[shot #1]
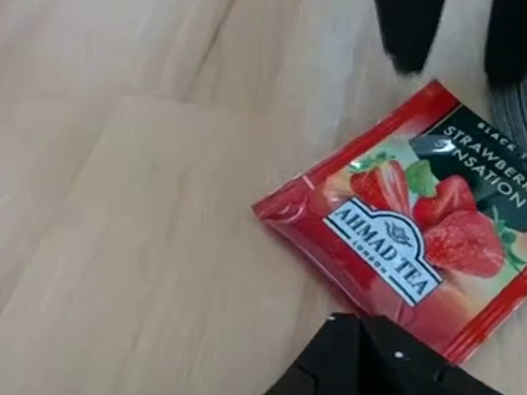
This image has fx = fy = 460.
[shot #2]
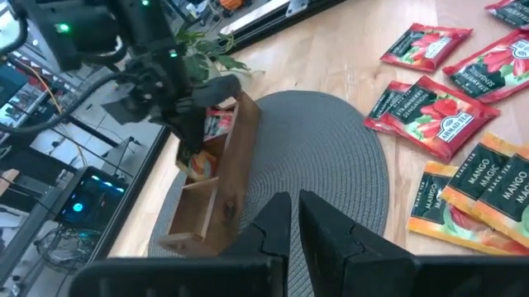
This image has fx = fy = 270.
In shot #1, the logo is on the right.
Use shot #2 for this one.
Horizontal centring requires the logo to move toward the left.
